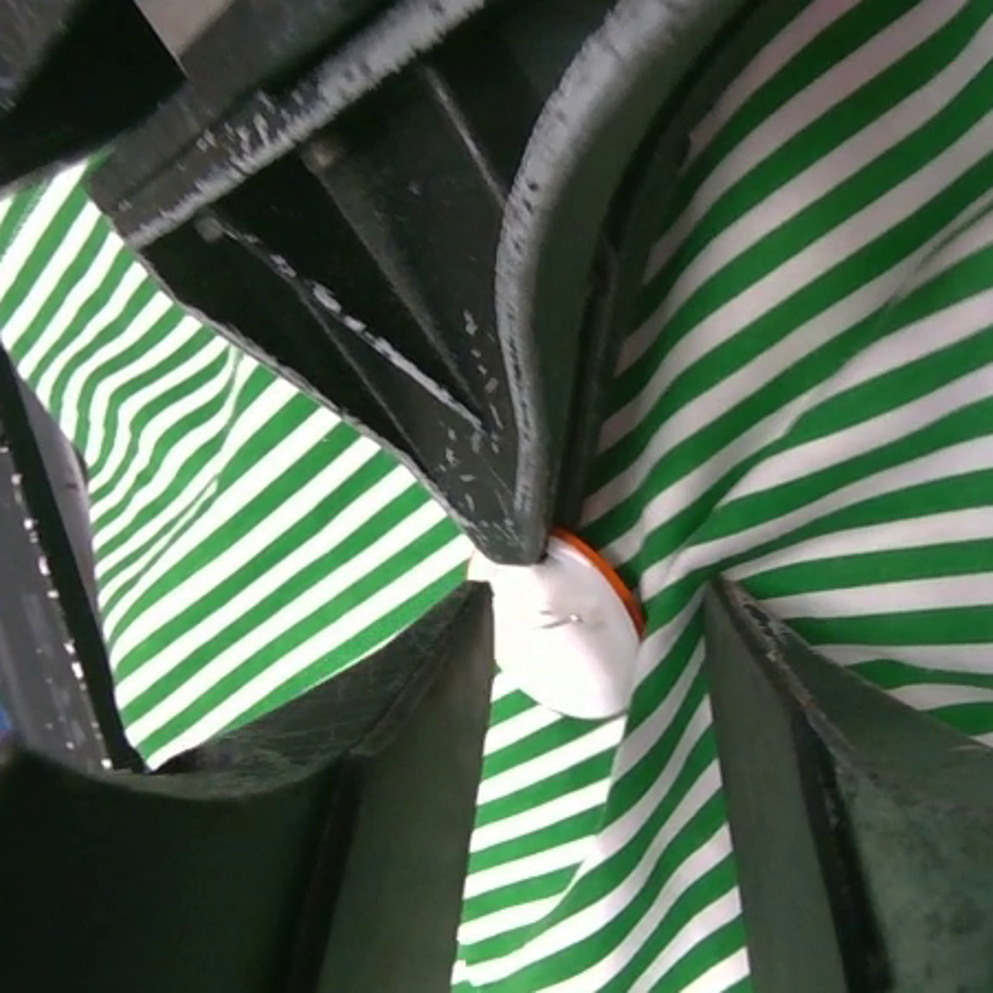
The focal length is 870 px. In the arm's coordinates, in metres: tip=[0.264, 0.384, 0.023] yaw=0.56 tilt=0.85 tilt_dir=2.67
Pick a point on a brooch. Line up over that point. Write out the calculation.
Brooch: at (567, 622)
Spot straight below the gripper: (605, 597)
Error right in the picture ≈ -0.009 m
Error up in the picture ≈ -0.006 m
Picture right, in the arm's axes = (cos(yaw), sin(yaw)) = (cos(0.56), sin(0.56)) = (0.847, 0.531)
Picture up, in the arm's axes = (-sin(yaw), cos(yaw)) = (-0.531, 0.847)
Move = error right × picture right + error up × picture up = -0.009 × (0.847, 0.531) + (-0.006) × (-0.531, 0.847) = (-0.004, -0.010) m
Goal = tip + move = (0.264, 0.384) + (-0.004, -0.010) = (0.260, 0.374) m
Length of the move = √((-0.004)² + (-0.010)²) = 0.011 m
Lined up before the move (within 0.02 m)? 0.011 < 0.02, so yes
